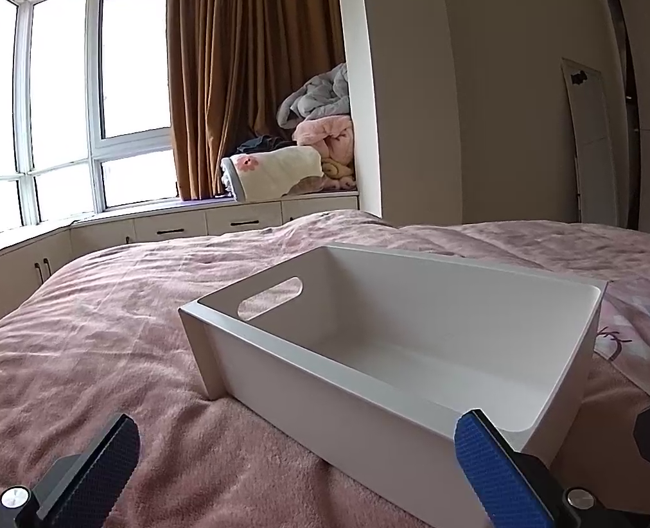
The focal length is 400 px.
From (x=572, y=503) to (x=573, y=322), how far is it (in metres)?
0.221

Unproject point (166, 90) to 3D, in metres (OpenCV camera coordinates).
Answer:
(-0.969, -1.123, 2.179)

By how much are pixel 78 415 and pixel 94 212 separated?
2.332 meters

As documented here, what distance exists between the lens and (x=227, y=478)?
0.241 metres

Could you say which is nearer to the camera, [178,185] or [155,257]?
[155,257]

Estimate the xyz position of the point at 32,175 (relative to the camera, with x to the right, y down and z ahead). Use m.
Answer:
(-1.946, -0.662, 2.088)

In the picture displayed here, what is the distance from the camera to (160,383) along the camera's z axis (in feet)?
1.152

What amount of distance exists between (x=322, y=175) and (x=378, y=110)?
466 mm

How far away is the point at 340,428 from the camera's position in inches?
8.60

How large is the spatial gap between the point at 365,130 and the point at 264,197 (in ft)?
1.826

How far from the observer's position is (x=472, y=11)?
159.4 centimetres

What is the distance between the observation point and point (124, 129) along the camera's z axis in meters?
2.191

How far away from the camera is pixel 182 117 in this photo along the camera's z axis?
2.109 m

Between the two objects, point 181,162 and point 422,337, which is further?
point 181,162

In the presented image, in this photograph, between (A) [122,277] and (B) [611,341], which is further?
(A) [122,277]

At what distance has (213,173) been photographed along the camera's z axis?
7.044 feet

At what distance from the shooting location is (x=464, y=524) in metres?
0.162

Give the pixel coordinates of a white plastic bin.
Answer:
[354, 409]

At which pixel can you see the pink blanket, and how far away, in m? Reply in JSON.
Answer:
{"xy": [65, 376], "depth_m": 0.349}
